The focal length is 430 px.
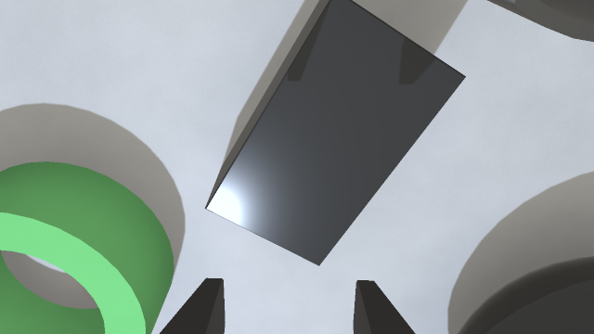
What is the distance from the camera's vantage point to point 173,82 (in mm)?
198

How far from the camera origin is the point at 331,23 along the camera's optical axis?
14.7 cm

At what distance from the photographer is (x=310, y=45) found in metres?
0.15

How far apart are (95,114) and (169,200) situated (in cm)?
5.5

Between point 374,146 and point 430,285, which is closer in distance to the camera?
point 374,146

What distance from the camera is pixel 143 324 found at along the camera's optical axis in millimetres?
195

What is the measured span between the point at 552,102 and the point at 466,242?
8.2cm

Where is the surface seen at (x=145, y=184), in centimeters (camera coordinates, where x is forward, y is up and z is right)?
(22.0, -0.9, -7.7)

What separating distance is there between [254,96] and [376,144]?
6.6 cm

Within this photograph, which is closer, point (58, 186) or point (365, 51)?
point (365, 51)

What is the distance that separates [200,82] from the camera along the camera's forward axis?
0.20 metres

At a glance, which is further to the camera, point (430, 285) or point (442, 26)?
point (430, 285)

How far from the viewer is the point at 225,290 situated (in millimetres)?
248

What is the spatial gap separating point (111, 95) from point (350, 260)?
14.7 cm

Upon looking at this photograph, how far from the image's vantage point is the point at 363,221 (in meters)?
0.23

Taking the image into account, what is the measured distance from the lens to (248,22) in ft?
0.61

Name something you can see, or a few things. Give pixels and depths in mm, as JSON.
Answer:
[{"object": "block", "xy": [329, 129], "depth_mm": 162}]

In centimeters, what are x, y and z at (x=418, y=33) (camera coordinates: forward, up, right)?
(18.8, 5.8, 5.2)
